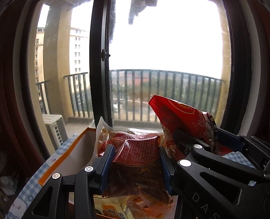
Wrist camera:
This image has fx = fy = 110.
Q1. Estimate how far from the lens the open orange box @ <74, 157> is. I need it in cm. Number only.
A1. 24.4

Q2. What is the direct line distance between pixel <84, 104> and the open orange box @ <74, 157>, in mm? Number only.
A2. 2198

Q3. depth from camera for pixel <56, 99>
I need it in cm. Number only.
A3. 198.2

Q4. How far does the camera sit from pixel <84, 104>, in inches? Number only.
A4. 87.7

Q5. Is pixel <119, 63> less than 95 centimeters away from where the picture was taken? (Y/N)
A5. Y

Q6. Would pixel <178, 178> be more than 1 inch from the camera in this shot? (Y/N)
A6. Y

